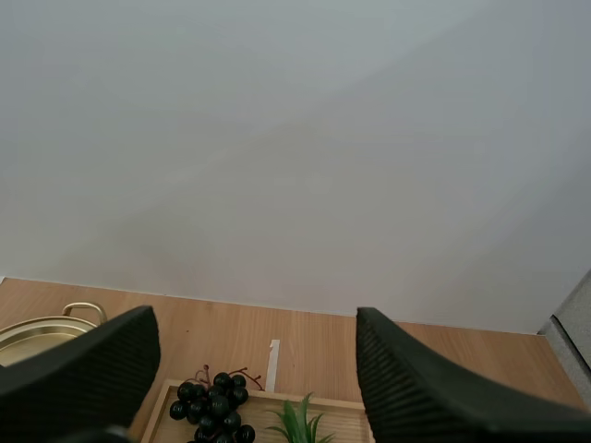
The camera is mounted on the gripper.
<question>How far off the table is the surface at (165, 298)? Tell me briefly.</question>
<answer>Measured up from the table, the surface at (165, 298) is at 0 millimeters.</answer>
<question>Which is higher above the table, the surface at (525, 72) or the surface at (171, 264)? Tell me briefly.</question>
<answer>Of the surface at (525, 72) and the surface at (171, 264), the surface at (525, 72) is higher.</answer>
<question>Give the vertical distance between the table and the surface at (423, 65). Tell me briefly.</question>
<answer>Measured up from the table, the surface at (423, 65) is at 379 millimeters.</answer>
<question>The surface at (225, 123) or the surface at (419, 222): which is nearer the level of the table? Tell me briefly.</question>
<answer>The one that's lower is the surface at (419, 222).</answer>
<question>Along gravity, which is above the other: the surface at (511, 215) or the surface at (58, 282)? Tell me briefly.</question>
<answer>The one that's higher is the surface at (511, 215).</answer>
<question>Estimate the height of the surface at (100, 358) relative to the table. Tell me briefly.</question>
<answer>Relative to the table, the height of the surface at (100, 358) is 380 millimeters.</answer>
